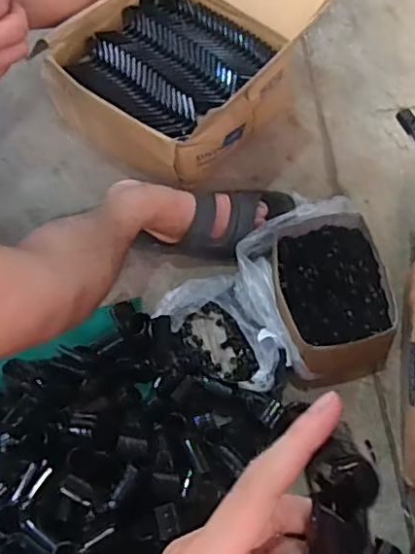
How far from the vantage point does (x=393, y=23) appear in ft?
3.87

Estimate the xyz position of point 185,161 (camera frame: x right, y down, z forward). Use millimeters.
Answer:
(-35, -182, 941)

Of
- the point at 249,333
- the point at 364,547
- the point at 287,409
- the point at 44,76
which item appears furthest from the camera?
the point at 44,76

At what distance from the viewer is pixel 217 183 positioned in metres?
0.99

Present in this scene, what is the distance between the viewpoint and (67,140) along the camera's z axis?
1.06 m

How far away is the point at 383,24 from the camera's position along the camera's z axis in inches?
46.35

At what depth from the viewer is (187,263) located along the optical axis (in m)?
0.94

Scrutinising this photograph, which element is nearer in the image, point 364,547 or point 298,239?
point 364,547

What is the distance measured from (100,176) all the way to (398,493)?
674 millimetres

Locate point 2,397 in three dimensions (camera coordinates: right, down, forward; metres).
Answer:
(-0.276, 0.161, 0.823)

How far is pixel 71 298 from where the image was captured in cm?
56.5

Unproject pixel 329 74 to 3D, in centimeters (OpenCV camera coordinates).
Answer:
(23.4, -38.7, 112.3)

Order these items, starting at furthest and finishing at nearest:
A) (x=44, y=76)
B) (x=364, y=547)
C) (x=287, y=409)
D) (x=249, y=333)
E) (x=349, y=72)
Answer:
(x=349, y=72) → (x=44, y=76) → (x=249, y=333) → (x=287, y=409) → (x=364, y=547)

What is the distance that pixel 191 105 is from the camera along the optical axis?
0.95 metres

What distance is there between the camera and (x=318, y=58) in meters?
1.14

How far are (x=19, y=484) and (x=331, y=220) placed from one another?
539 millimetres

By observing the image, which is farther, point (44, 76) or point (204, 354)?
point (44, 76)

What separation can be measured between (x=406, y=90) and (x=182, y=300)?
58.9 cm

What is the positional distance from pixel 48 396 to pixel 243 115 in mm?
508

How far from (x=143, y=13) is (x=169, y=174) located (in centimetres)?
33.8

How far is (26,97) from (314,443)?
1001mm

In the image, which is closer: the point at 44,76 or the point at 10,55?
the point at 10,55

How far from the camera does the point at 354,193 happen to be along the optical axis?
0.99 meters
